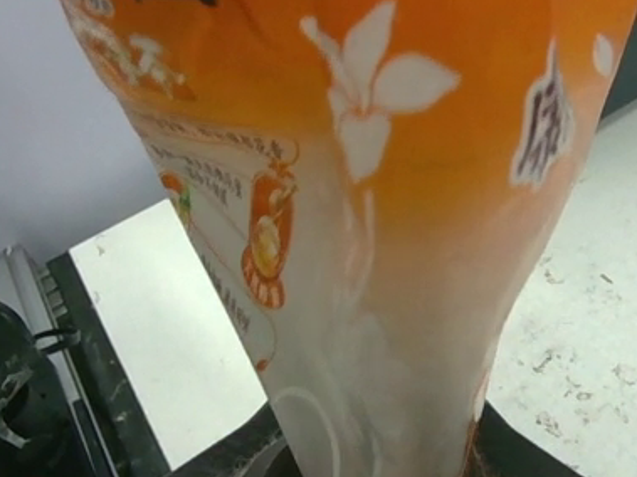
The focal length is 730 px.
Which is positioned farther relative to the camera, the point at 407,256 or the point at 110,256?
the point at 110,256

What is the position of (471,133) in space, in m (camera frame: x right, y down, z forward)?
(0.012, -0.008, 0.056)

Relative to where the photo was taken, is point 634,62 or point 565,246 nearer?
point 565,246

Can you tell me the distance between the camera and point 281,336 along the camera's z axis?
0.075 meters

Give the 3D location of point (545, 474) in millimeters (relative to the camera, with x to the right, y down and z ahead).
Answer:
(27, 29, 84)

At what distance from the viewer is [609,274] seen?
1.775ft

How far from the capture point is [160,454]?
1.749ft

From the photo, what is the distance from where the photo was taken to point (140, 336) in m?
0.638

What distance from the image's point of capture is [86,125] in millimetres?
752

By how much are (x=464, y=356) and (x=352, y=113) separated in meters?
0.029

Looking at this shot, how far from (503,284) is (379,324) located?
0.013 m

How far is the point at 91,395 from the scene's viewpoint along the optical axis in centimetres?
60.2

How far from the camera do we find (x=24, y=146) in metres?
0.734

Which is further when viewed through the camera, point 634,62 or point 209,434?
point 634,62

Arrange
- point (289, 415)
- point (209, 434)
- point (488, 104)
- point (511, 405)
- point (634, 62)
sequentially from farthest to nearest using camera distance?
point (634, 62), point (209, 434), point (511, 405), point (289, 415), point (488, 104)

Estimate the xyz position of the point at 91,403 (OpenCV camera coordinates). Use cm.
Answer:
(-17.9, 13.3, 59.3)

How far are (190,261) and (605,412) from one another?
1.311 ft

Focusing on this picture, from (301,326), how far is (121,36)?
0.030 metres

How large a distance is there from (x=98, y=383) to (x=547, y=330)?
36.1 centimetres

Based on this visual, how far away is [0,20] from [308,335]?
0.688m

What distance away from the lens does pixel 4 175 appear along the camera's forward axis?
73.9cm

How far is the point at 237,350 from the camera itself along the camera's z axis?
1.936ft

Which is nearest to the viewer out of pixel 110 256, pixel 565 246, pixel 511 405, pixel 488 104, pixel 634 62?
pixel 488 104
